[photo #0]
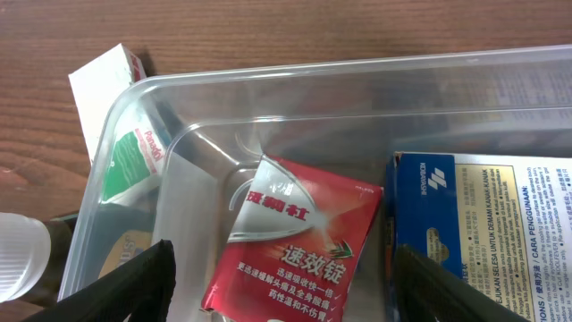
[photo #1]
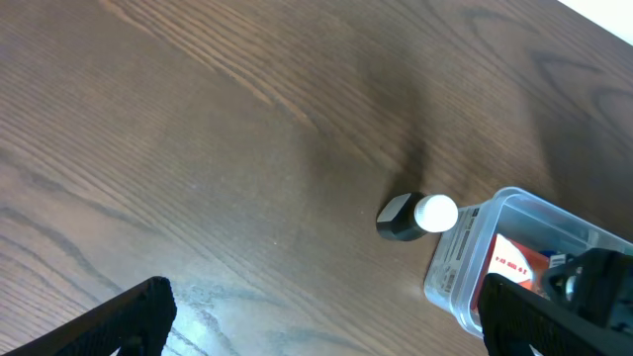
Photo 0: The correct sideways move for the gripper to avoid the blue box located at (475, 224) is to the left.
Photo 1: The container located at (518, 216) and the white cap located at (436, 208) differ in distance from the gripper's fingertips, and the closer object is the white cap.
